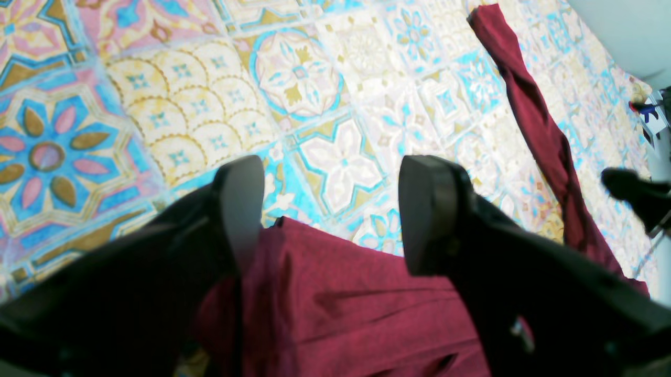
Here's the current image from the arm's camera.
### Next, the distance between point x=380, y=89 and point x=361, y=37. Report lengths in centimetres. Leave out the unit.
5.8

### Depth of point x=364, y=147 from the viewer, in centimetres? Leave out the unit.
27.2

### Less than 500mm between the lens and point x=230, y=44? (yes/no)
Yes

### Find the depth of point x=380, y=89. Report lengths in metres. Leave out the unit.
0.296

